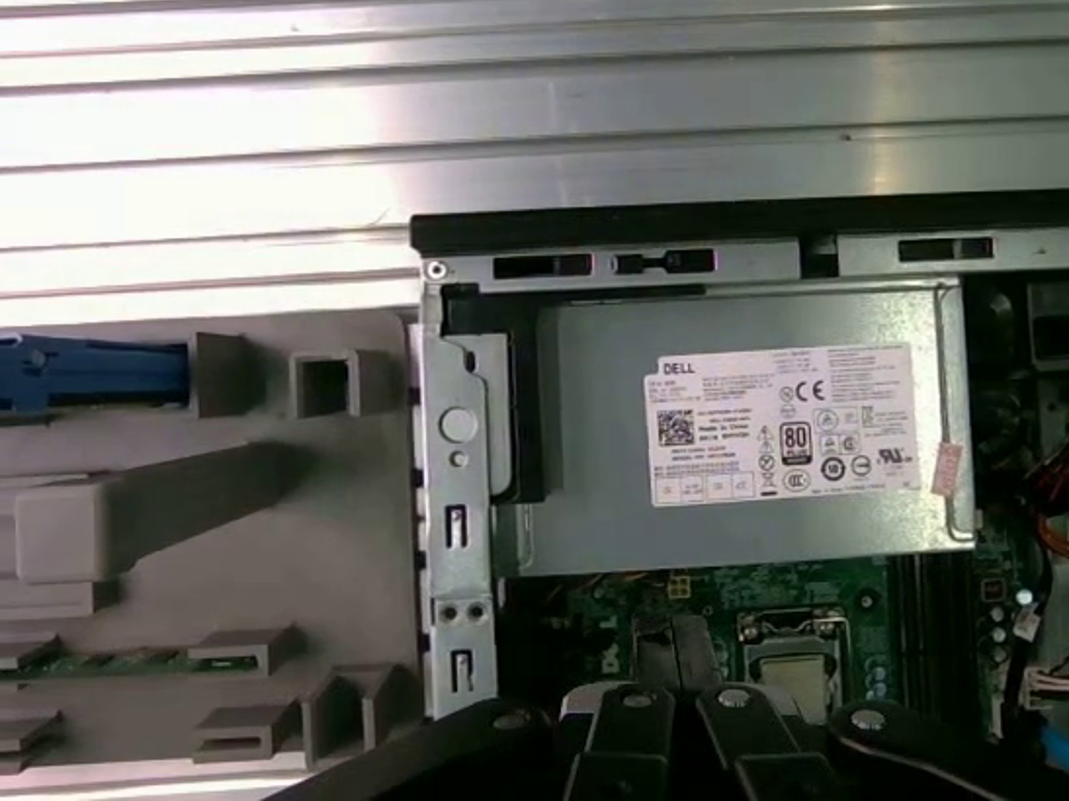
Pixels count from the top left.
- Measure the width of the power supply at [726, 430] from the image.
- I'd estimate 79 millimetres.
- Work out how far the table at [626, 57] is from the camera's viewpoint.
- Close to 384 millimetres.
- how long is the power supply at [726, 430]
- About 120 millimetres, I think.
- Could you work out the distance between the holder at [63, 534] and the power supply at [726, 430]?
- About 198 millimetres apart.
